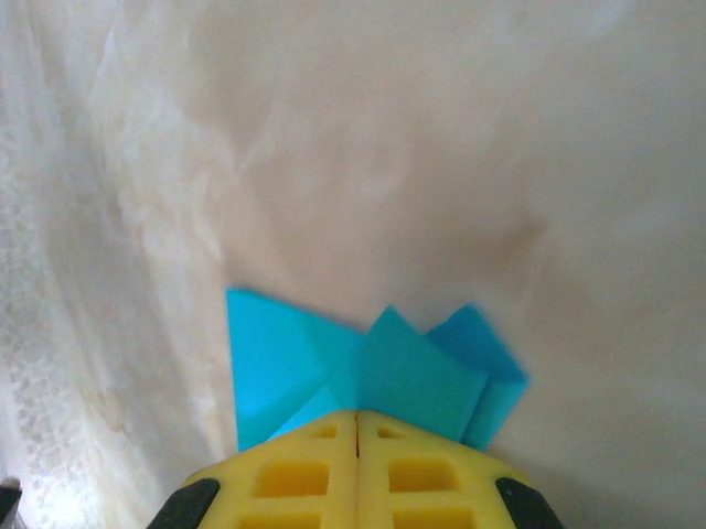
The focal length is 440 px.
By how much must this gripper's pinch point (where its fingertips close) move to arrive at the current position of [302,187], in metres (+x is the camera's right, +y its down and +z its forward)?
(-0.012, -0.053, 0.001)

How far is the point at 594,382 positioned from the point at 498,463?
0.77 inches

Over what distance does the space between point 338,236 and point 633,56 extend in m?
0.056

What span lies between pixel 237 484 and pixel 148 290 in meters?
0.116

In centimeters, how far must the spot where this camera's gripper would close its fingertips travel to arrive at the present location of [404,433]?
1.8

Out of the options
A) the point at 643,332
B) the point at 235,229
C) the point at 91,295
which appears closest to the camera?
the point at 643,332

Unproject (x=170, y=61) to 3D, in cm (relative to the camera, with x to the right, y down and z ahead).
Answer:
(-5.1, -5.9, 12.1)

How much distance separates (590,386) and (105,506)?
11.93 inches

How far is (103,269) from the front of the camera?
0.189 metres

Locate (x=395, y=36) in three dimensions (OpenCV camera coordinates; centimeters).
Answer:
(0.7, -3.9, 7.3)

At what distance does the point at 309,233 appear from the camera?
9.6 centimetres

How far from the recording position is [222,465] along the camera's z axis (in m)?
0.068

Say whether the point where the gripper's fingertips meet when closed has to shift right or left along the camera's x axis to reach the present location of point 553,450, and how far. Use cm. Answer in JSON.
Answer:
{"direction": "right", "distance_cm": 3.1}

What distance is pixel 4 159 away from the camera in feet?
0.904

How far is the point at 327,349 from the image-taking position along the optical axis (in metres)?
0.094

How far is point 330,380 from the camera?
9.4 centimetres

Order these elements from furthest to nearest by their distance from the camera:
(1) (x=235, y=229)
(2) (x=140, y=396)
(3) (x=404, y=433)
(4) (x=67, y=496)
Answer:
(4) (x=67, y=496), (2) (x=140, y=396), (1) (x=235, y=229), (3) (x=404, y=433)

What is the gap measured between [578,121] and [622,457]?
47 millimetres

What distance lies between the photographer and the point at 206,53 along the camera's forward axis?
0.109 metres

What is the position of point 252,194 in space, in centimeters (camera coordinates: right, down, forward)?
(-2.5, -1.8, 10.7)

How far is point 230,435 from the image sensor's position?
0.453 ft

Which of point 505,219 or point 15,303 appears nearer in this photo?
point 505,219

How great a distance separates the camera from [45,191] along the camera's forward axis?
228mm

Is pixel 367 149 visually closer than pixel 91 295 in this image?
Yes

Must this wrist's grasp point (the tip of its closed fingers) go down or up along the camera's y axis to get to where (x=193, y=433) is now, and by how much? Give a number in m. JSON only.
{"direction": "down", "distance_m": 0.024}

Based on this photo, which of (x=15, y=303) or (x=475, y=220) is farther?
(x=15, y=303)

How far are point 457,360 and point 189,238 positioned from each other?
3.68 inches
